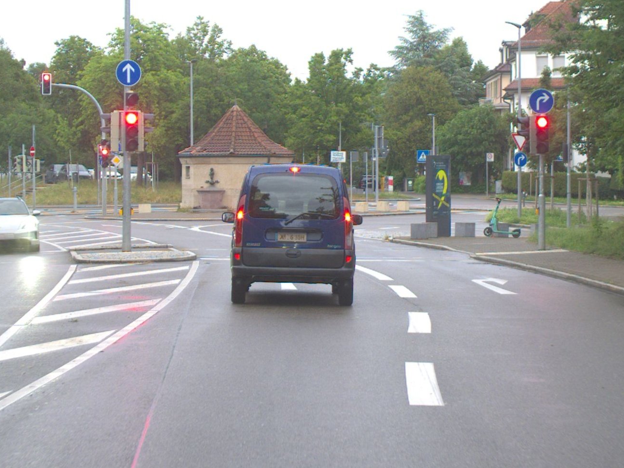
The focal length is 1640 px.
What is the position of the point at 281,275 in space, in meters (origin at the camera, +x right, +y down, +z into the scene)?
(-0.39, 0.52, 20.84)

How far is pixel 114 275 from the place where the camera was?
93.0 feet

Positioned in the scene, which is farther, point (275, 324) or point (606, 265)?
point (606, 265)

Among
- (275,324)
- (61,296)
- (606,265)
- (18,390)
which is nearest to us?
(18,390)

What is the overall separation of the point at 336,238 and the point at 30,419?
34.0 feet

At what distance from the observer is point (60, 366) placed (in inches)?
556

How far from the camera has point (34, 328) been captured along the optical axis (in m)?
18.1

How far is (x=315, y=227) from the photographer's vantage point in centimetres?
2079

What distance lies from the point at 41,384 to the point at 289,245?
8302mm

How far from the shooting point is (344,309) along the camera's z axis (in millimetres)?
20602

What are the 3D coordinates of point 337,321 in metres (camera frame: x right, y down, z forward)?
(0.29, 0.99, 18.84)

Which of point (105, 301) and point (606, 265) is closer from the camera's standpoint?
point (105, 301)

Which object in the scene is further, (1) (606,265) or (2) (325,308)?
(1) (606,265)

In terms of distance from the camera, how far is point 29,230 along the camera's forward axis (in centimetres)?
4054

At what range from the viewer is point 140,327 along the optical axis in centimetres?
1769

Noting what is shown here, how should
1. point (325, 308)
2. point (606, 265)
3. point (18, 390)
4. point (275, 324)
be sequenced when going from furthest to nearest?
point (606, 265)
point (325, 308)
point (275, 324)
point (18, 390)

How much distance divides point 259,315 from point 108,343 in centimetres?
355

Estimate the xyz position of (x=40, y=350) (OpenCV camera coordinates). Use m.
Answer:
(-2.56, 1.10, 15.51)

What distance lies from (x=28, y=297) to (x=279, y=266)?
4458mm

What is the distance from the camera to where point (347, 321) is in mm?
18884

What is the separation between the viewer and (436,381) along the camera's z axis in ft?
43.6

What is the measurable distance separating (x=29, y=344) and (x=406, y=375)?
14.0 feet

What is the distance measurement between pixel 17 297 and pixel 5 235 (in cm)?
1724
